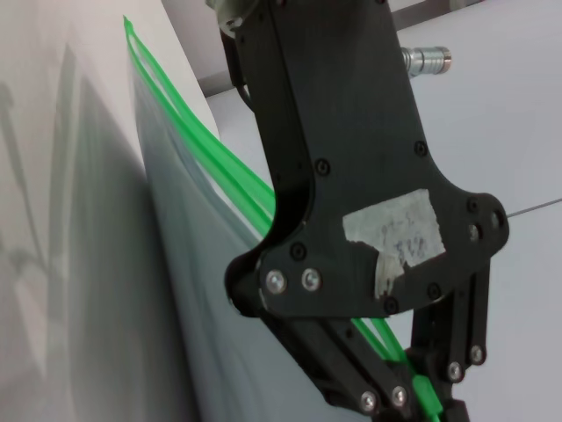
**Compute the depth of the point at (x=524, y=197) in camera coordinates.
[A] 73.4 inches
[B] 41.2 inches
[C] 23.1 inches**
C

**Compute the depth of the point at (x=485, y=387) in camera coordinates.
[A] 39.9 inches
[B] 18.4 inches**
B

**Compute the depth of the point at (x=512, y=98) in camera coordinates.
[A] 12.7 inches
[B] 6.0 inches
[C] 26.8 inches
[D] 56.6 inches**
C

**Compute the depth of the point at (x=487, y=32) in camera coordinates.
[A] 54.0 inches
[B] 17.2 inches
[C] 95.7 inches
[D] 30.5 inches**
D

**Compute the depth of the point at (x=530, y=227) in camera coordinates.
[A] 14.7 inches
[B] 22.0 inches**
B

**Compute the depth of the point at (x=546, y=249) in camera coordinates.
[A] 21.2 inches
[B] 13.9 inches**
A

